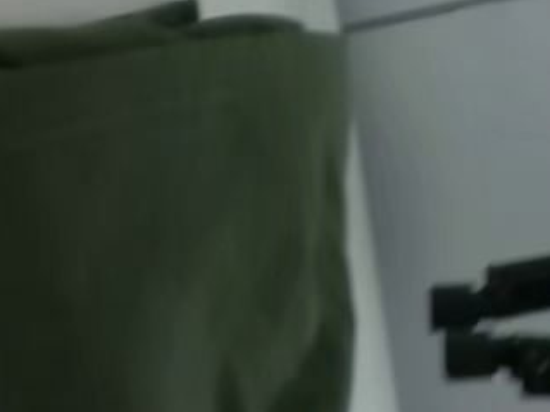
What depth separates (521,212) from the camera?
0.793 meters

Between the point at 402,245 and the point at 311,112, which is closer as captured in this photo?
the point at 311,112

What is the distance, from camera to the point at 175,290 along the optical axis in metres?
0.278

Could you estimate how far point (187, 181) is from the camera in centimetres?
28.7

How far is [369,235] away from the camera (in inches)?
31.07

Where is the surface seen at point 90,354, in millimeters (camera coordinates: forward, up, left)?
(250, -36, 44)

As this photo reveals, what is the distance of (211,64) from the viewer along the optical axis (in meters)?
0.301

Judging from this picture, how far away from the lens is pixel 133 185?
0.267 metres

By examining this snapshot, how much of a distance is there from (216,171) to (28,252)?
0.075 meters

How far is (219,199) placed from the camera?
0.302 metres

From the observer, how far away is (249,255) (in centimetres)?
31.6

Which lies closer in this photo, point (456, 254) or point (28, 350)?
point (28, 350)

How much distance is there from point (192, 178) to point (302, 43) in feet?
0.262

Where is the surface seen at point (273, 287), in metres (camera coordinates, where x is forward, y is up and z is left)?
(0.329, -0.026, 0.001)

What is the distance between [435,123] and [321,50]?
1.512 feet

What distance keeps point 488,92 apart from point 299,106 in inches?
19.12

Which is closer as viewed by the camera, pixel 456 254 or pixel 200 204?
pixel 200 204
